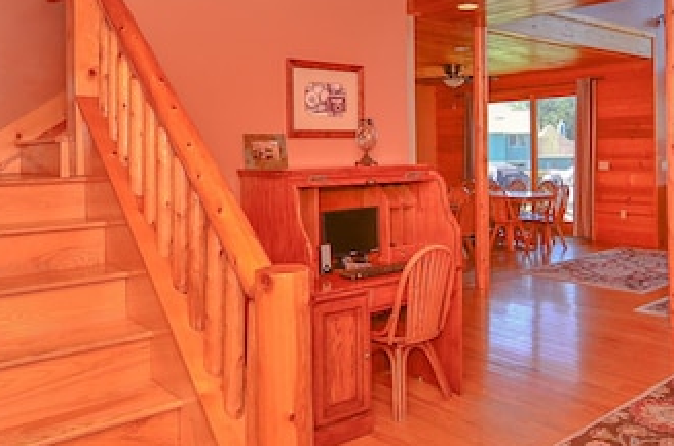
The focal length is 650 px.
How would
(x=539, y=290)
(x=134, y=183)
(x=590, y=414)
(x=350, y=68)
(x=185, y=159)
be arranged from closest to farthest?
(x=185, y=159) < (x=134, y=183) < (x=590, y=414) < (x=350, y=68) < (x=539, y=290)

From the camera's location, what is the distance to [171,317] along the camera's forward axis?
84.1 inches

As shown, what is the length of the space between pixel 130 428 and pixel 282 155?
5.81ft

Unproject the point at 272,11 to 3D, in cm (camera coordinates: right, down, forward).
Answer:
(-34, -116, 351)

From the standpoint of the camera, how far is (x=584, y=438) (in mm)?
2955

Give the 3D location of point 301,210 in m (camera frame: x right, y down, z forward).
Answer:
(-0.17, -0.08, 3.50)

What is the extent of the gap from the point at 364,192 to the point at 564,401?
5.23 ft

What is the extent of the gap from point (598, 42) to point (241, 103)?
17.9ft

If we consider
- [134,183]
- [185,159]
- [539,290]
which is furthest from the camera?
[539,290]

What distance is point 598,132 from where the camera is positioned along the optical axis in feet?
29.4

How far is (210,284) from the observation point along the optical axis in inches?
79.8

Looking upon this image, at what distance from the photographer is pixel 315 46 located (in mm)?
3679

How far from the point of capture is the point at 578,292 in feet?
19.2

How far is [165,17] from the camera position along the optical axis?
3.21 meters

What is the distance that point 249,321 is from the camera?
179 cm

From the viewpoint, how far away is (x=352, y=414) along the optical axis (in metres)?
3.17

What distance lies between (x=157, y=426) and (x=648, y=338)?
3.53 metres

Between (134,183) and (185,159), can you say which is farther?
(134,183)

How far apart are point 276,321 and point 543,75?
9104 millimetres

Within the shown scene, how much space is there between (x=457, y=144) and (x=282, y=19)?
27.7ft

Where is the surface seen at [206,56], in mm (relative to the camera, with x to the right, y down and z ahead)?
(-645, -851, 3331)

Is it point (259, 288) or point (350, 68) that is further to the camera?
point (350, 68)

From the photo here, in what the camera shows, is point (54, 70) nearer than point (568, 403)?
No
